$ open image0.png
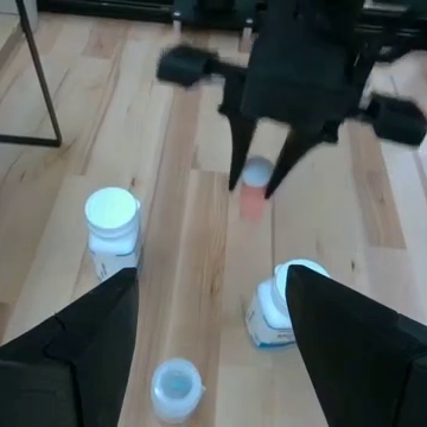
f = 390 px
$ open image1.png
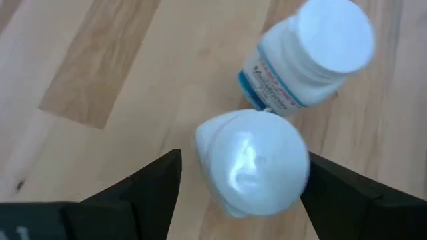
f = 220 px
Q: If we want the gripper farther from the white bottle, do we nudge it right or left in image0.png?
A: right
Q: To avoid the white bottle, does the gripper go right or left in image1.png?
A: left
